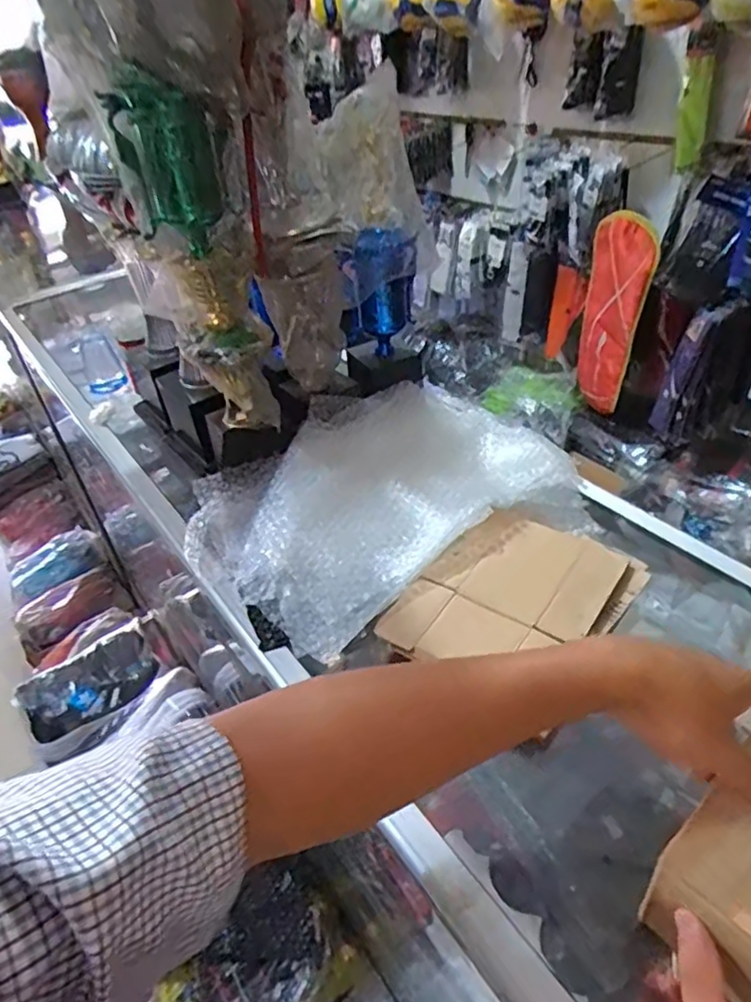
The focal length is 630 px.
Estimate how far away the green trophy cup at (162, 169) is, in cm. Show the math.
Opposite edges: (134, 64), (200, 256)
Real span ≈ 18.8 cm
Span in pixels = √((200 − 134)² + (256 − 64)²) = 203 px
Distance = focal length × real span ÷ span in pixels = 630 × 18.8 ÷ 203 = 58.3 cm
